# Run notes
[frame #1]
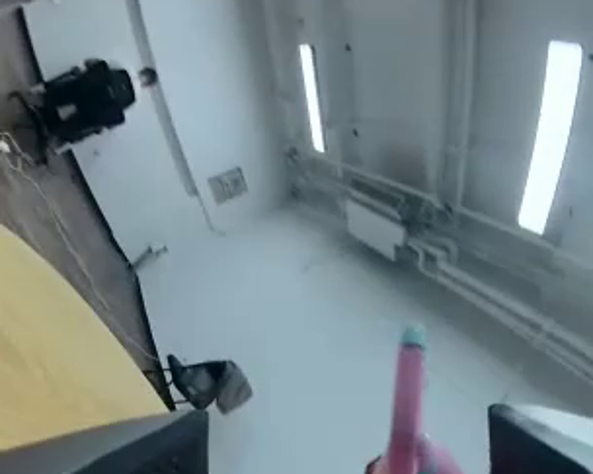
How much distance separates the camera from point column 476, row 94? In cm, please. Approx. 315 centimetres
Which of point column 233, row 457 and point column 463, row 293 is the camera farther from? Point column 463, row 293
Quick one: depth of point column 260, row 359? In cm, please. Approx. 378 centimetres
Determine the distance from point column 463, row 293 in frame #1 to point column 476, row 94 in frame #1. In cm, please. Approx. 262 centimetres
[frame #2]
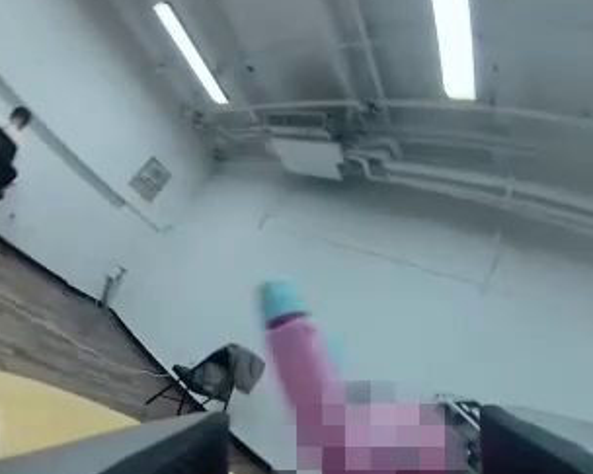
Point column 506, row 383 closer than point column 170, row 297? Yes
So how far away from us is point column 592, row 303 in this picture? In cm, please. Approx. 215 centimetres
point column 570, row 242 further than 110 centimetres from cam Yes
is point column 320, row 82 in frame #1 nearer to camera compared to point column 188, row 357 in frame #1 No
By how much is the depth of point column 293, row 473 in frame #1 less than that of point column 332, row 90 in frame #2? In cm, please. 183 centimetres
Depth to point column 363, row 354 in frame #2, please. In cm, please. Approx. 307 centimetres
